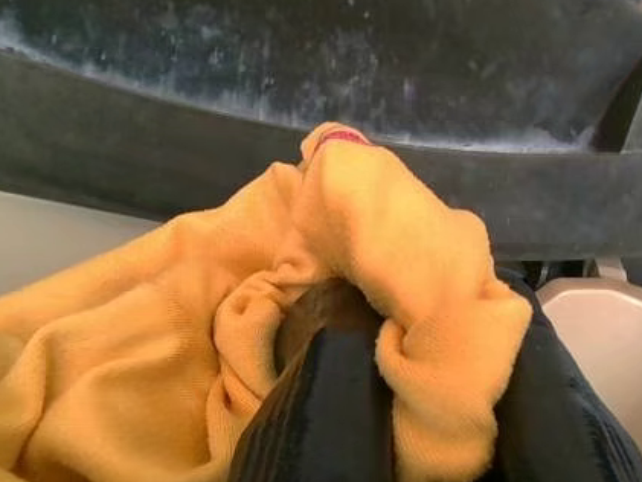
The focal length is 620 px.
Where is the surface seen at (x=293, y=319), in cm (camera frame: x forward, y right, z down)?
(8.7, -0.4, 1.1)

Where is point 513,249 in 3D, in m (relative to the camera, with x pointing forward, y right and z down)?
(0.282, 0.090, 0.004)

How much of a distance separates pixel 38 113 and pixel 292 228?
19.4cm

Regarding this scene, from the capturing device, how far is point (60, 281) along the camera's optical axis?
122 mm

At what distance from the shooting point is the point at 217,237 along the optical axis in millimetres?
118

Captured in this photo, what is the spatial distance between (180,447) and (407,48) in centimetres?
22.0

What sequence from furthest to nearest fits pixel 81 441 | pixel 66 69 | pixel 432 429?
pixel 66 69 > pixel 81 441 > pixel 432 429

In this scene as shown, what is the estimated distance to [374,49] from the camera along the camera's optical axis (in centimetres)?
27.0

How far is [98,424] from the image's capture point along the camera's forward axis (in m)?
0.087

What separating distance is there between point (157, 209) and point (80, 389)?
7.17 inches

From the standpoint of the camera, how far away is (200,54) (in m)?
0.268

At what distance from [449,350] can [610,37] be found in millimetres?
256

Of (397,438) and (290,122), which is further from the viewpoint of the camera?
(290,122)

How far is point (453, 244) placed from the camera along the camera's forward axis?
0.229 ft

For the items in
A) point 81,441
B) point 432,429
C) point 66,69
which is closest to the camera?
point 432,429

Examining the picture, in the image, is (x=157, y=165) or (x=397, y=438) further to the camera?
(x=157, y=165)

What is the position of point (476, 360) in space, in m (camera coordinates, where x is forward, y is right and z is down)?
(0.061, 0.016, 0.012)

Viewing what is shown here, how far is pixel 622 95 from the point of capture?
27.3cm

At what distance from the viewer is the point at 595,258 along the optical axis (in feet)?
0.944

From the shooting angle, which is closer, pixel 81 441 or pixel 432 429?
pixel 432 429

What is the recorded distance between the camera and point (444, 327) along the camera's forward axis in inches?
2.51

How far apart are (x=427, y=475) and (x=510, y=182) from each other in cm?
23.7

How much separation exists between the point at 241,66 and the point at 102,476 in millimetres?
216
